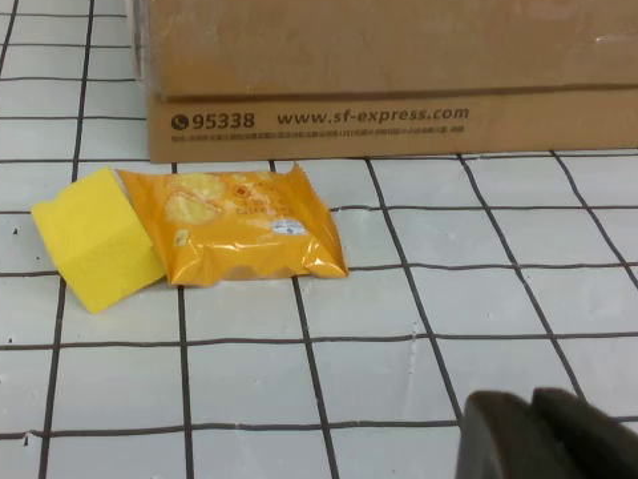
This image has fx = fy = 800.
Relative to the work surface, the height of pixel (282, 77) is 0.052 metres.
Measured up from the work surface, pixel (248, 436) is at 0.000 metres.
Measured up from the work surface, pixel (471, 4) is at 0.087 metres.
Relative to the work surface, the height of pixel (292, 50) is 0.066 metres.
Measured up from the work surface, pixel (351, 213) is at 0.000 metres.
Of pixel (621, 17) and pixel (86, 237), pixel (86, 237) is lower.
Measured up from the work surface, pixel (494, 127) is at 0.019 metres.
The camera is 0.237 metres above the work surface.
